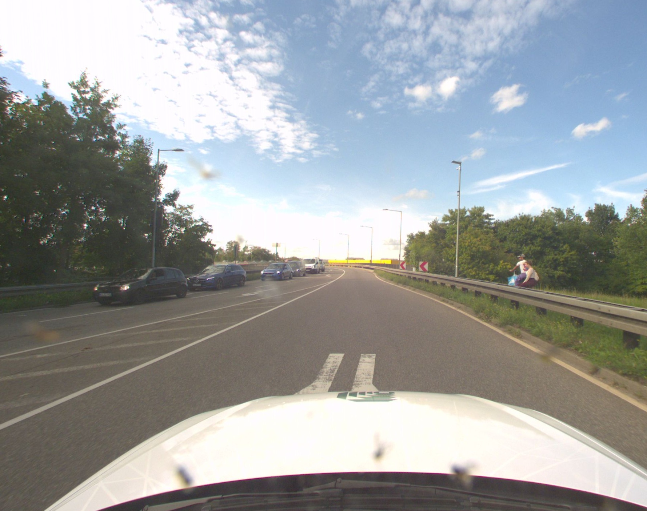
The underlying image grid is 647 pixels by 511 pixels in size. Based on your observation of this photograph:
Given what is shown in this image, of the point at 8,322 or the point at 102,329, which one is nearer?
the point at 102,329

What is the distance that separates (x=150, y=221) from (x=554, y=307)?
27370 mm

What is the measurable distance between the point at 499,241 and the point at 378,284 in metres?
25.4

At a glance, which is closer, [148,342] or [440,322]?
[148,342]

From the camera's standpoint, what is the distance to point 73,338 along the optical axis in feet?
25.9

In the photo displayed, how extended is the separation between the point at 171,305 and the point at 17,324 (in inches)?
160

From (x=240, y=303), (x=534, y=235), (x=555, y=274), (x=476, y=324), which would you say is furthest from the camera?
(x=534, y=235)

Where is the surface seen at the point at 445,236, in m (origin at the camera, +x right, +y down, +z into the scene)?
(16.09, -2.42, 44.42)

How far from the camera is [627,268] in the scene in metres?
41.3

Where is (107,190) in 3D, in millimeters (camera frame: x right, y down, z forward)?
(-10793, -3236, 19267)

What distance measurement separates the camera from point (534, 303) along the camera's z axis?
7.01 metres

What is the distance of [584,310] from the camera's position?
5.36m

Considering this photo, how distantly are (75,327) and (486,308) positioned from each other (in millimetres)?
9985

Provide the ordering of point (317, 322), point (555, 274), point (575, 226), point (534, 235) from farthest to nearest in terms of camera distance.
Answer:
point (575, 226), point (534, 235), point (555, 274), point (317, 322)

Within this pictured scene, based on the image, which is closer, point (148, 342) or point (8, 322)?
point (148, 342)

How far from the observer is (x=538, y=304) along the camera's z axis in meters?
6.87

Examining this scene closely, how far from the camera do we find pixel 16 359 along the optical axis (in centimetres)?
613

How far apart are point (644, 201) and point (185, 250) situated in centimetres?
4982

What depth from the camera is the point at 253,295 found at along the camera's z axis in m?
16.5

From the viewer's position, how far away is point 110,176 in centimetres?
1718

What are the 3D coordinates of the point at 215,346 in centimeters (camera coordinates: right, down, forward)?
(-189, 163, 660)

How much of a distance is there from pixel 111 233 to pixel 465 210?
1582 inches

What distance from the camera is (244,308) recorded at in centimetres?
1197
